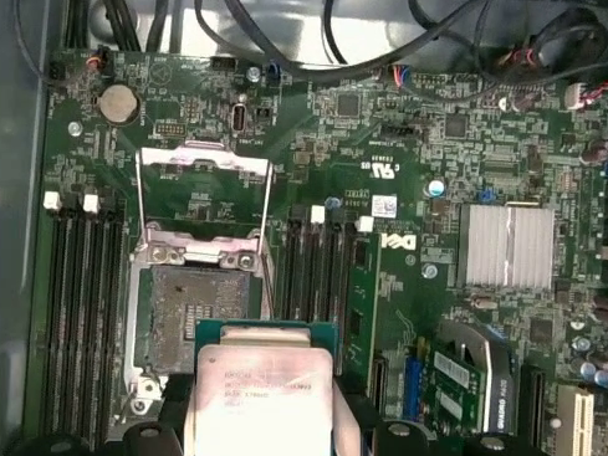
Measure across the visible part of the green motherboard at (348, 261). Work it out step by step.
Physical span ~ 29.8 cm
Opposite edges: (38, 243), (598, 276)
Apparent span = sqrt((598 - 38)**2 + (276 - 243)**2) = 561 px
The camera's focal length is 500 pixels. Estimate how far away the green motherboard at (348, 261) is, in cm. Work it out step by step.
Depth = focal length * physical span / apparent span = 500 * 29.8 / 561 = 26.6 cm
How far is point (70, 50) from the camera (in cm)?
26.9
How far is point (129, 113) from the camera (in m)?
0.261
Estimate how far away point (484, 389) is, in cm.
19.1
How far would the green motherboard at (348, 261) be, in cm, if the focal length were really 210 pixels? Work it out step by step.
Depth = focal length * physical span / apparent span = 210 * 29.8 / 561 = 11.2 cm
